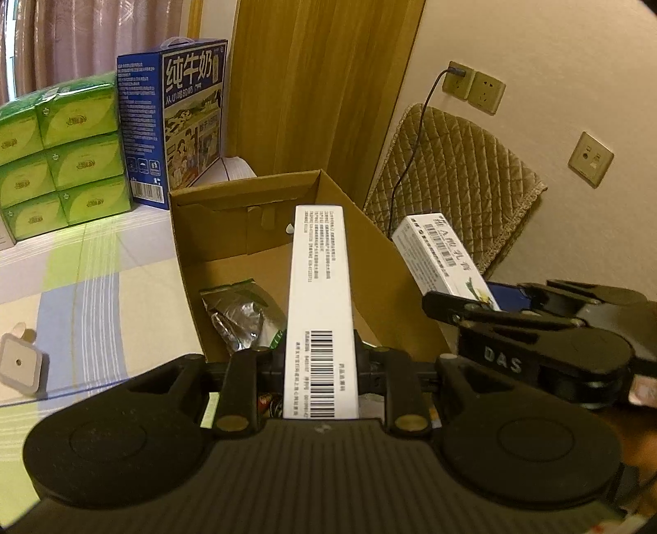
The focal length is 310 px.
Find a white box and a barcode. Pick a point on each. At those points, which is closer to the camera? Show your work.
White box: pixel (320, 353), depth ≈ 10.2 cm
Barcode: pixel (443, 249), depth ≈ 20.9 cm
Depths: 10.2 < 20.9
Closer to the camera: white box
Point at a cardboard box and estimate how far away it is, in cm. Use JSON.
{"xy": [256, 208], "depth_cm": 40.0}
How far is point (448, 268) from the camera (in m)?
0.200
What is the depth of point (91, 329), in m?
0.308
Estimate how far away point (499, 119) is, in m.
0.573
